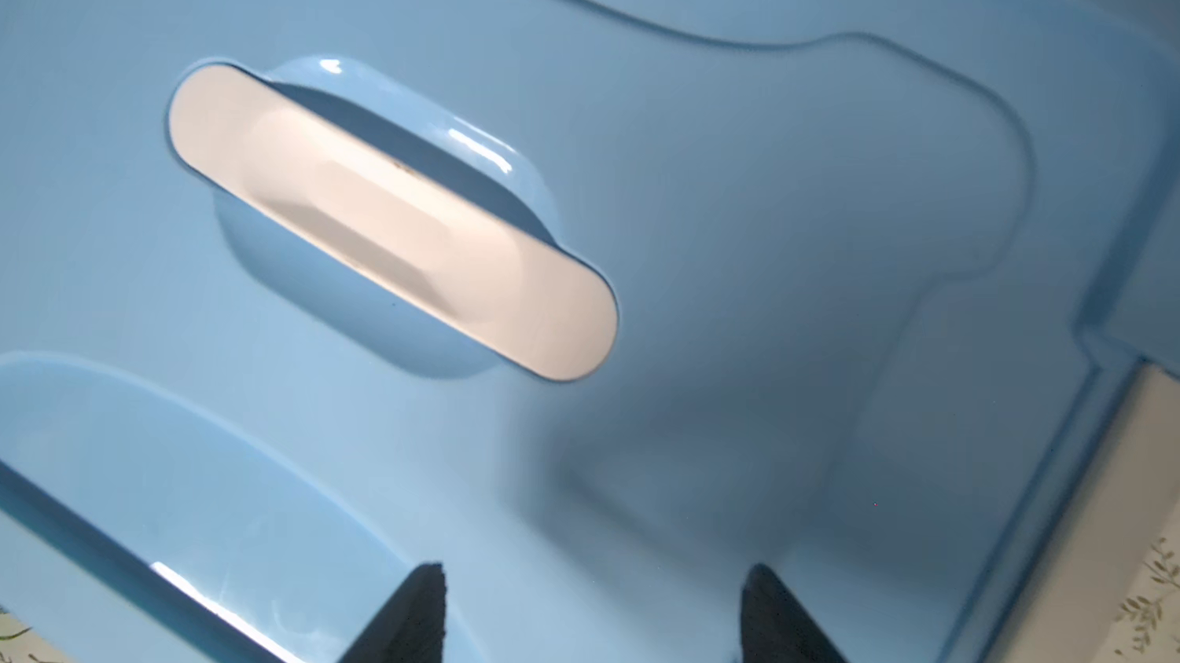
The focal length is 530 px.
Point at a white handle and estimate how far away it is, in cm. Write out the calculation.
Position in the image: (381, 217)
Edge pixels: (172, 100), (610, 347)
Apparent size = sqrt((610 - 172)^2 + (347 - 100)^2) = 503 px
Physical size: about 11.5 cm
Distance = focal length * physical size / apparent size = 530 * 11.5 / 503 = 12.1 cm
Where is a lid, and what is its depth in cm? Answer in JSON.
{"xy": [895, 145], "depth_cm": 10.8}
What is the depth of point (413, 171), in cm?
11.8
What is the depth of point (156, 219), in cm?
12.5
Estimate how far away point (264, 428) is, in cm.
12.2
